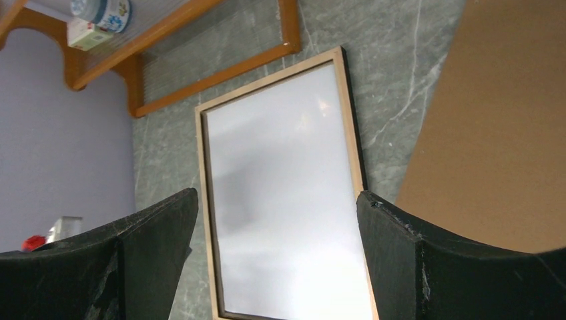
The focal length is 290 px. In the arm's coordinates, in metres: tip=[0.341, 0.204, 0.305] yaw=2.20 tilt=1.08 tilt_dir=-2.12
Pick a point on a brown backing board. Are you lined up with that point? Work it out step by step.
Brown backing board: pixel (484, 186)
Where the gripper would land, going straight down: (412, 187)
Gap right in the picture ~ 0.081 m
Gap up in the picture ~ 0.002 m
Picture right, in the arm's axes = (cos(yaw), sin(yaw)) = (cos(2.20), sin(2.20)) = (-0.589, 0.808)
Picture up, in the arm's axes = (-sin(yaw), cos(yaw)) = (-0.808, -0.589)
Move = gap right * picture right + gap up * picture up = 0.081 * (-0.589, 0.808) + 0.002 * (-0.808, -0.589) = (-0.049, 0.064) m
Goal = tip + move = (0.341, 0.204) + (-0.049, 0.064) = (0.292, 0.268) m
Distance to move = sqrt((-0.049)**2 + 0.064**2) = 0.081 m
Lined up (within 0.02 m)? 0.081 >= 0.02, so no
